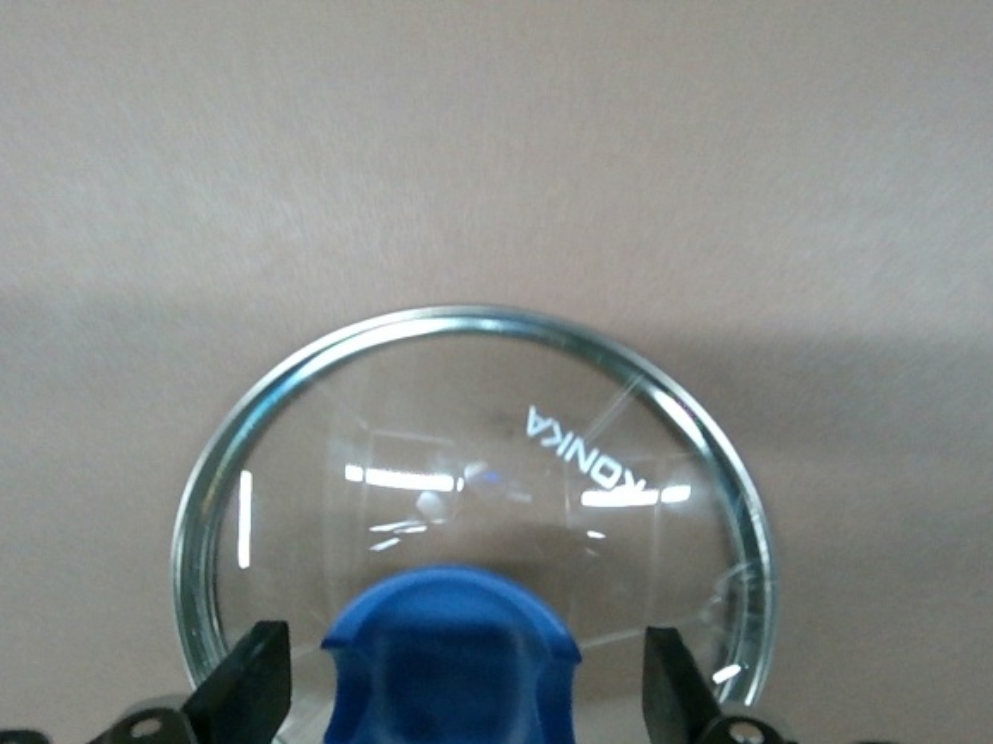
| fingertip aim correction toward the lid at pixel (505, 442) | 0.009 m right, 0.053 m up. |
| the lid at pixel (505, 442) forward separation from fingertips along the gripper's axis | 0.030 m. |
